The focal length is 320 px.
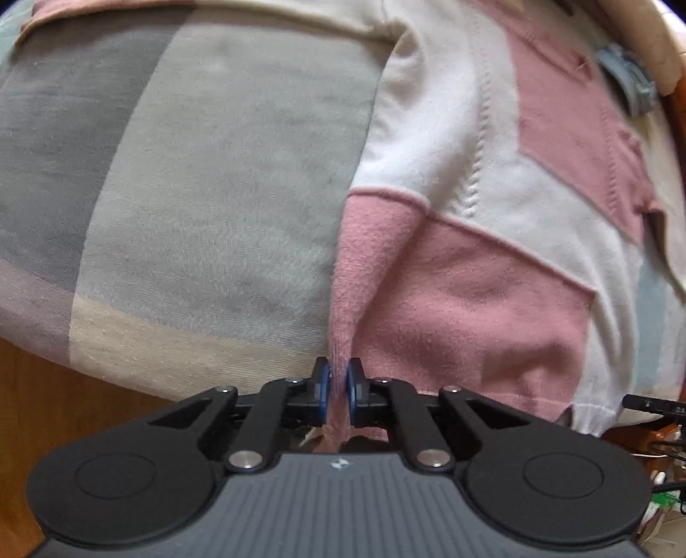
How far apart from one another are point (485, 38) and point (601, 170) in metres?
0.20

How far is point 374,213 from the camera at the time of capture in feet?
0.56

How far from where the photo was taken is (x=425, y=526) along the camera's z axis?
41mm

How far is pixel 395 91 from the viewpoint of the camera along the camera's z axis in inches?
7.79

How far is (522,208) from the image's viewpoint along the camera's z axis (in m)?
0.22

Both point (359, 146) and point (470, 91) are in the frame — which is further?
point (470, 91)

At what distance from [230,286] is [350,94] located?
14.8 centimetres

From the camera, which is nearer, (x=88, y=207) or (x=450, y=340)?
(x=88, y=207)

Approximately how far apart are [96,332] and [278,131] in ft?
0.54

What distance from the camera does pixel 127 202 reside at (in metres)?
0.15

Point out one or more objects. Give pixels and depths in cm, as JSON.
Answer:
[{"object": "striped cloth", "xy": [192, 180], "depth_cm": 16.2}]

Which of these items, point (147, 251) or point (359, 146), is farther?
point (359, 146)

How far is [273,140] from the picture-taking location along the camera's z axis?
175 mm

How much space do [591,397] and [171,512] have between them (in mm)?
386

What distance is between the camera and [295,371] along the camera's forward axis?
180 mm

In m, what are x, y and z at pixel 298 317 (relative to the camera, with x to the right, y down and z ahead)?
(-0.024, 0.015, 0.180)

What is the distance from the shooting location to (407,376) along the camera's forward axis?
0.20 metres

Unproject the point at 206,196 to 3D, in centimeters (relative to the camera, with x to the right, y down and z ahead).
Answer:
(-7.6, -5.3, 16.5)
